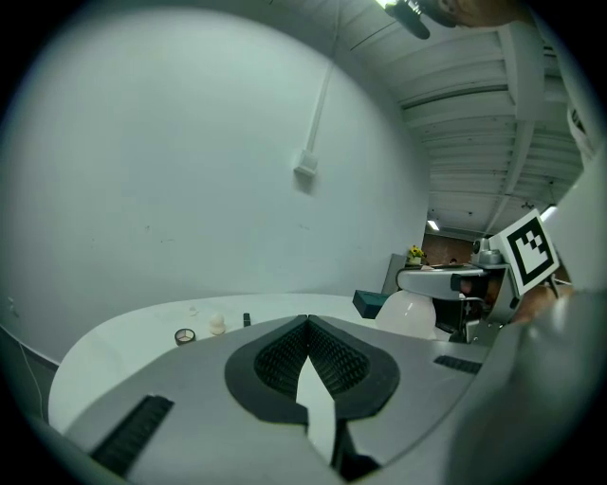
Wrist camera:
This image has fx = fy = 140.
Prompt: What distance separates the surface at (x=395, y=131) from the surface at (x=358, y=284)?
Response: About 53.8 inches.

Prompt: Check whether the distance from the camera to the surface at (x=270, y=185) is below 30 inches. True or false?
Response: True.

Prompt: Where along the depth axis is the surface at (x=324, y=350), counting from the camera?
Response: About 3.0 inches.

Prompt: Say which is nearer to the lens: the surface at (x=225, y=181) or the surface at (x=336, y=139).
Response: The surface at (x=225, y=181).

